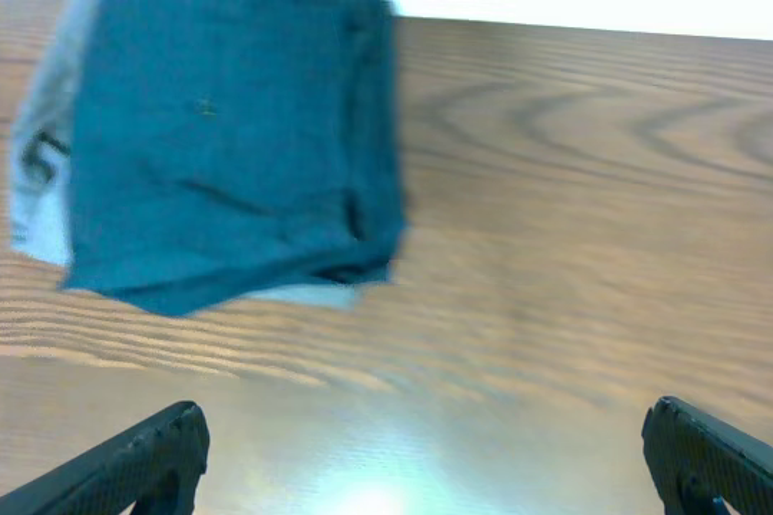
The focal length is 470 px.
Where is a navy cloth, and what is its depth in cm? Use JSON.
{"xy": [237, 178], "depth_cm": 37.6}
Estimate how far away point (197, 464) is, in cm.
9.3
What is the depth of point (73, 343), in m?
0.403
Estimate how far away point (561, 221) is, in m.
0.416
